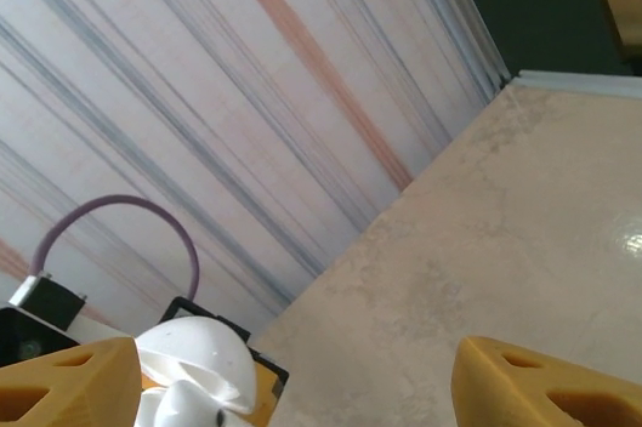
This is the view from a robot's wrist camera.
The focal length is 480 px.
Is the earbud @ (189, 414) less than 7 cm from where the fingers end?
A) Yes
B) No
A

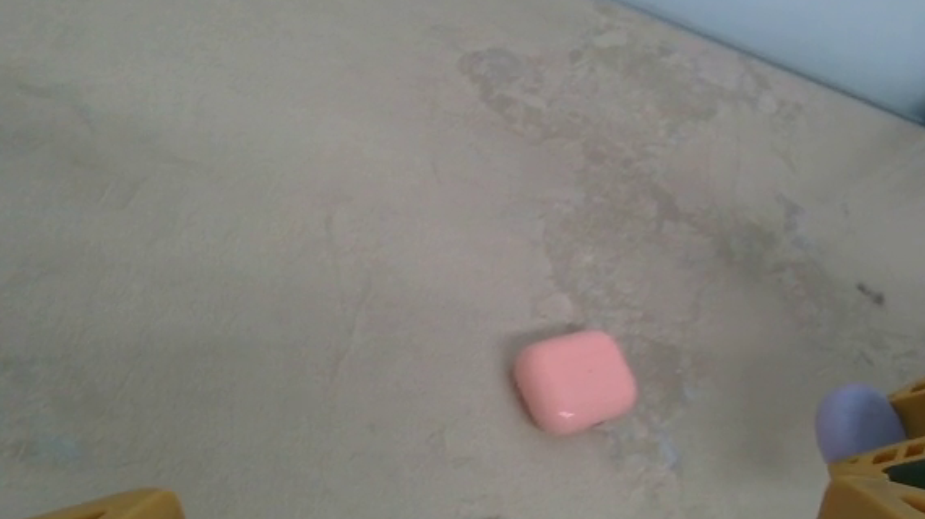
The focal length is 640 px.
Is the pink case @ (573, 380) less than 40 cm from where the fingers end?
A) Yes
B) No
A

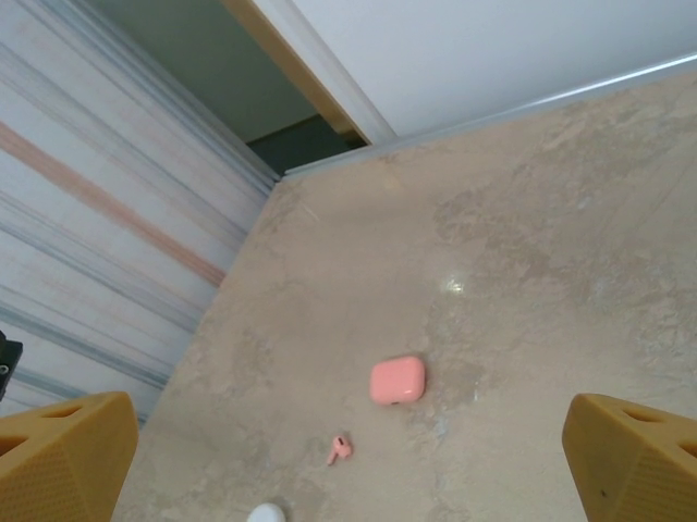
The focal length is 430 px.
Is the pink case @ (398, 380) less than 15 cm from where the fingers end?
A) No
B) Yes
A

